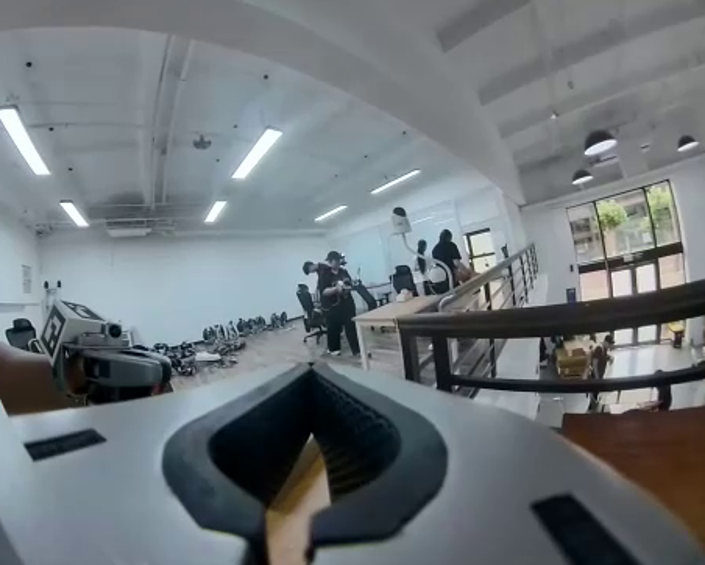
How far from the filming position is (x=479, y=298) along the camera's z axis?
7.263 feet

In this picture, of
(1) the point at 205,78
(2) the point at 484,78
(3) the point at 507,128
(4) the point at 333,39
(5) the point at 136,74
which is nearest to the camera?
(4) the point at 333,39

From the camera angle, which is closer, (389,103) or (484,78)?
(389,103)

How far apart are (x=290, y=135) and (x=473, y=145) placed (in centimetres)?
289.6

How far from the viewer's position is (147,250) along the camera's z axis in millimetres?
4129

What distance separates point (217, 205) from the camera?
368.5 cm

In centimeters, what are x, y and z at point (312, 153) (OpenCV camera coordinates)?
(-74.2, -255.9, 419.0)

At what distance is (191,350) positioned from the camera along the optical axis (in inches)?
169.21

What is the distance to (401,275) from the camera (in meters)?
3.846

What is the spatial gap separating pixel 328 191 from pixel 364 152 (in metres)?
2.059

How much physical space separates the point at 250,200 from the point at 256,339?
11.856 ft

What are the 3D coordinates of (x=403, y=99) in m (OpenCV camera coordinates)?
(0.344, -1.081, 1.167)

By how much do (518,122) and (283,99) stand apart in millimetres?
4569

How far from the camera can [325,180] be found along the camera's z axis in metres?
5.728

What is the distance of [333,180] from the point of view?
596.0 centimetres

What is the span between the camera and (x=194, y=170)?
3523 millimetres

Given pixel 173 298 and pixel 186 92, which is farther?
pixel 173 298

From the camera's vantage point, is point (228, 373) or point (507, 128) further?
point (507, 128)

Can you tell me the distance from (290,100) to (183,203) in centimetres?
378.3

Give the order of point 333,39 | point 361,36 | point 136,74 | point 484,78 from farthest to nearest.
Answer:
point 484,78 → point 136,74 → point 361,36 → point 333,39

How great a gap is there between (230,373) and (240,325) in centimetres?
260.2

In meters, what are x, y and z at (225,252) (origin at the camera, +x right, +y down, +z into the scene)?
(-3.223, -0.728, 5.383)

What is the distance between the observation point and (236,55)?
5.200 feet
